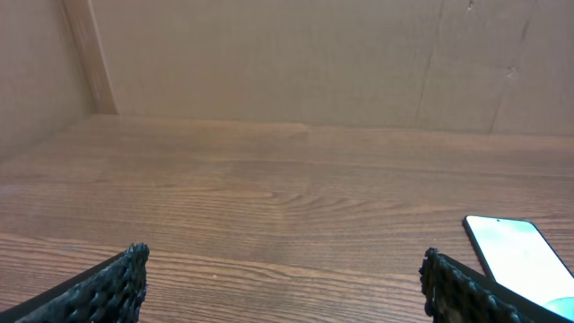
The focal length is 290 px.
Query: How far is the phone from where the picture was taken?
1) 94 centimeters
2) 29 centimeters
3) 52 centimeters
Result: 2
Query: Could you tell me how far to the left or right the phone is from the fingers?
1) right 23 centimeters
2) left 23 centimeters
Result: 1
